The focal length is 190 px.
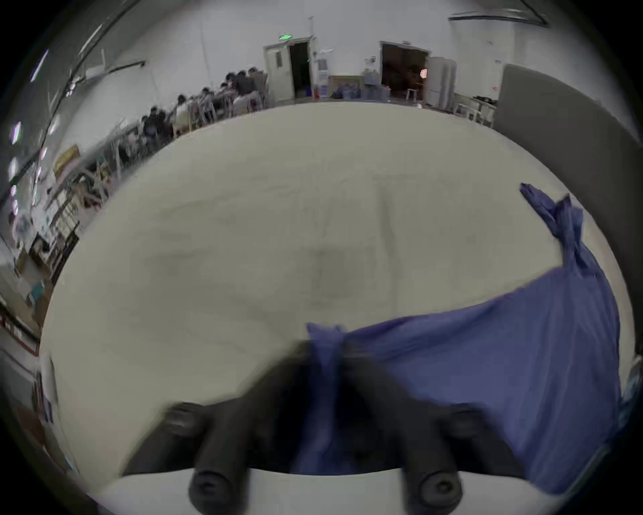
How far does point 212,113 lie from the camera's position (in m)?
3.307

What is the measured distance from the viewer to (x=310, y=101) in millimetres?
4474

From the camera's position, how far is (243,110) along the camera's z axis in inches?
120.96

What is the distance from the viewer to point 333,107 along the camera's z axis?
26.04 inches

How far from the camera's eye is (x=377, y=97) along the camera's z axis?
4053mm

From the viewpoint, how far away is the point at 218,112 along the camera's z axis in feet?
12.401
